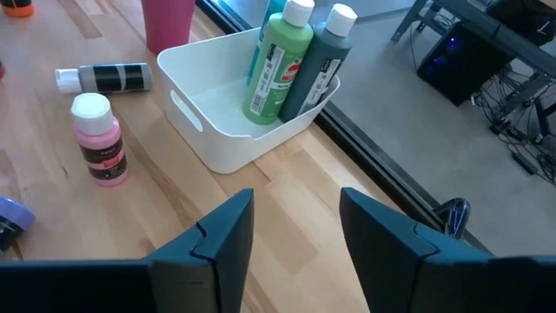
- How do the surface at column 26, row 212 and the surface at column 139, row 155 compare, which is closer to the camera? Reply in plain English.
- Checking the surface at column 26, row 212 against the surface at column 139, row 155, the one with less depth is the surface at column 26, row 212.
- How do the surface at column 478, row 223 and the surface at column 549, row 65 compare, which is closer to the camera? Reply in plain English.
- Checking the surface at column 478, row 223 against the surface at column 549, row 65, the one with less depth is the surface at column 478, row 223.
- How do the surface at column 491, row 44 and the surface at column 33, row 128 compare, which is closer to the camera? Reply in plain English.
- Checking the surface at column 491, row 44 against the surface at column 33, row 128, the one with less depth is the surface at column 33, row 128.
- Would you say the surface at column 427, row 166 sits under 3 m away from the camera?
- Yep
